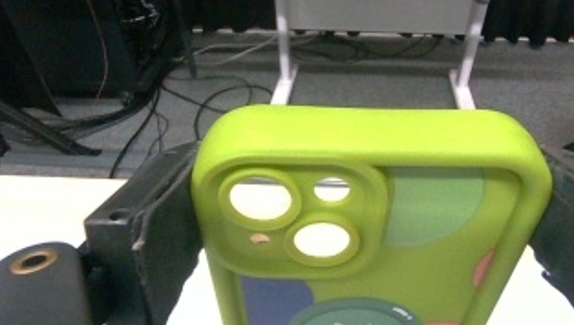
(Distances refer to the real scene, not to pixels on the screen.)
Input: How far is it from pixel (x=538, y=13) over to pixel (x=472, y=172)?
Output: 230.2 cm.
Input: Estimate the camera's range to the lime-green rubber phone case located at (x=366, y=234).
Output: 8.2 cm.
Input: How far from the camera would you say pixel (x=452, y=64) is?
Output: 184.2 cm.
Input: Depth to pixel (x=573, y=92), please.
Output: 163.7 cm.
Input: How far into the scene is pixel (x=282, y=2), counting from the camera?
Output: 149.9 cm.
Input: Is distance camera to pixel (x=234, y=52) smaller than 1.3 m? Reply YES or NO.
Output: NO.
